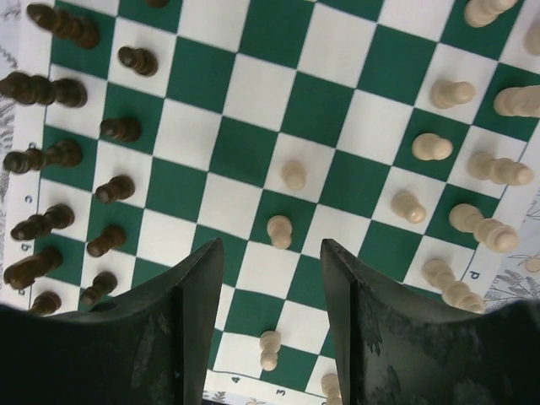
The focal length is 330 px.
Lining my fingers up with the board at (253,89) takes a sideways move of 10 mm left.
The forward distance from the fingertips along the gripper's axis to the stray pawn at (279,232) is 36 mm.
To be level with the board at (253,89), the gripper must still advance 102 mm.
